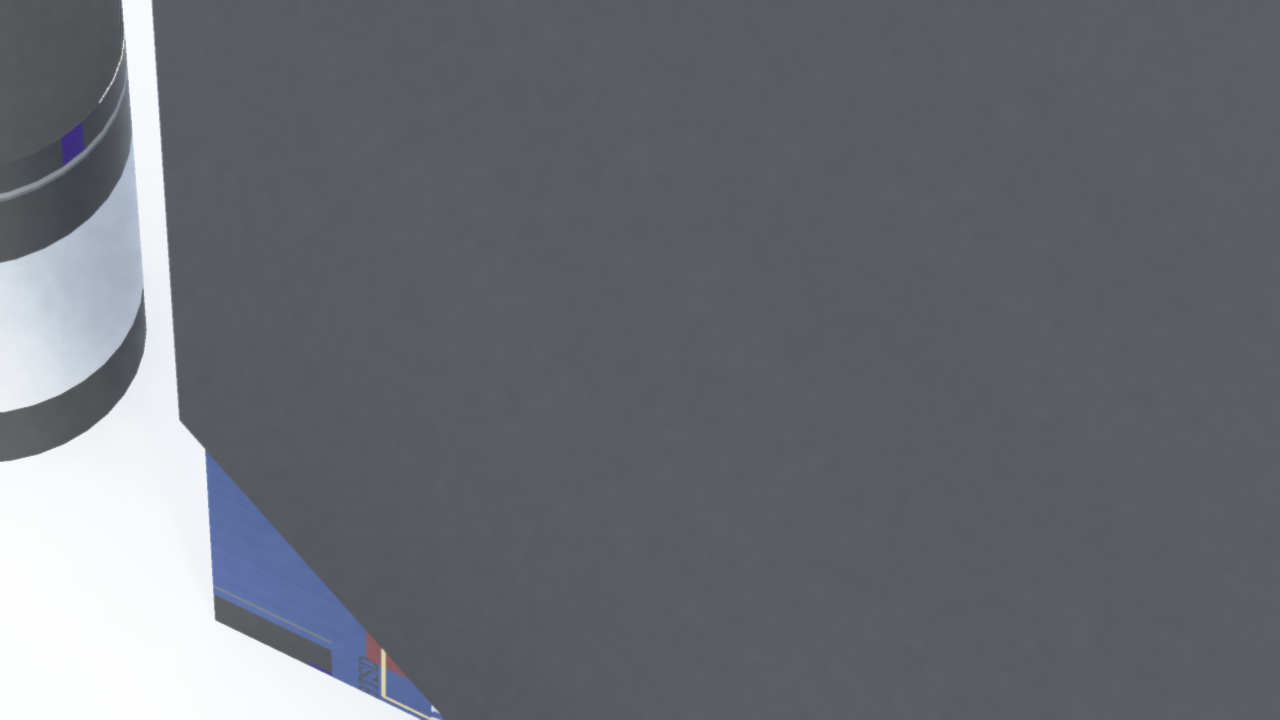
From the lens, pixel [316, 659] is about 28 inches away.
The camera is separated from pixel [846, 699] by 18 inches.
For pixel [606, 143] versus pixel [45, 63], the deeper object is pixel [45, 63].
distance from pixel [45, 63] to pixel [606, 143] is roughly 10 inches
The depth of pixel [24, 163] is 27 inches.
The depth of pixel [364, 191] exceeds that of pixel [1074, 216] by 5 inches.
